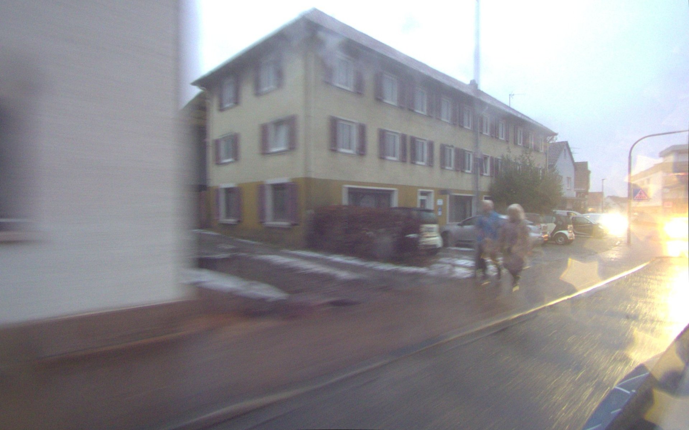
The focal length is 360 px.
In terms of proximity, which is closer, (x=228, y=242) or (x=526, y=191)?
(x=228, y=242)

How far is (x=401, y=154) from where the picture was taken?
16.1m

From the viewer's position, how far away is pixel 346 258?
10.1 meters

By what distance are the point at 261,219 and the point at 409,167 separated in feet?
23.3

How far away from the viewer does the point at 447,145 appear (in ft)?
62.0

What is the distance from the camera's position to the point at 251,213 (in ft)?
49.2

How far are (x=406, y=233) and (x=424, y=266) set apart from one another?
946 mm

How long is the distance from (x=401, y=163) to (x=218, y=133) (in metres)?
8.83

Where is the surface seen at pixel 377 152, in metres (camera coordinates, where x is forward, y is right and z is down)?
(14.96, 1.59, -2.38)

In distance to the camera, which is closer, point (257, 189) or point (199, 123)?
point (199, 123)

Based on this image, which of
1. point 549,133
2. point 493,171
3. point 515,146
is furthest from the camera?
point 549,133

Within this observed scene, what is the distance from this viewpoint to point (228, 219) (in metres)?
16.4

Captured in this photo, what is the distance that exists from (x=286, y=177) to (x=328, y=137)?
6.88ft

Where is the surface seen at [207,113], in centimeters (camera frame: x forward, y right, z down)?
(431, -160, -113)

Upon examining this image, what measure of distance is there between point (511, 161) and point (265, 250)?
55.6 ft

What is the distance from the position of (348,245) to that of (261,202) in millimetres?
5061

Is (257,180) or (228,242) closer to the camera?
(228,242)

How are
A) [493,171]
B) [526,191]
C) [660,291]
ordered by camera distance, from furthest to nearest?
[493,171], [526,191], [660,291]

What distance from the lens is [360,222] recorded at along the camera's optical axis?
10333 millimetres

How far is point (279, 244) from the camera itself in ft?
42.2

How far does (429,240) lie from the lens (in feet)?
36.7

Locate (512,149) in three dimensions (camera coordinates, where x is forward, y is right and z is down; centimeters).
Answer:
(2431, 1181, -402)

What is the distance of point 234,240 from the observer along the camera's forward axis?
46.0 ft
